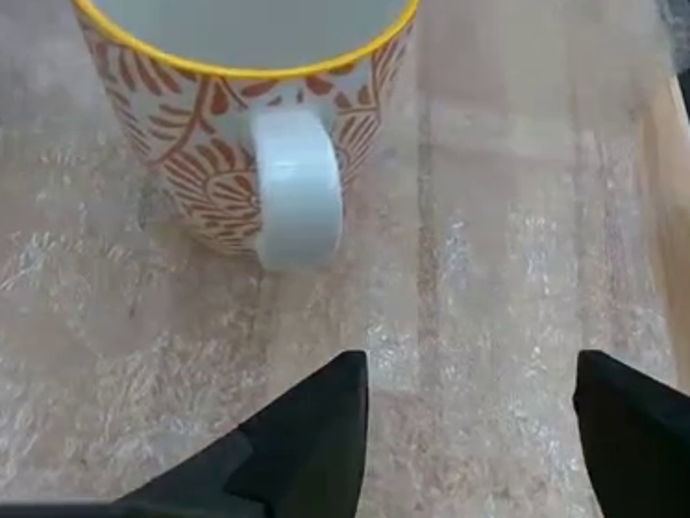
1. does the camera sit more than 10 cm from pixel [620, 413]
No
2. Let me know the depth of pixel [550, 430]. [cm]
Approximately 20.1 cm.
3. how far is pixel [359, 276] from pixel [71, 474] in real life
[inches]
It comes to 4.3 in.
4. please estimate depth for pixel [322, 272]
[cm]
Approximately 22.3 cm.
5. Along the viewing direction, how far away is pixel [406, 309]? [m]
It's 0.218 m away.
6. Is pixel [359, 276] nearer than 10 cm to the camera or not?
No
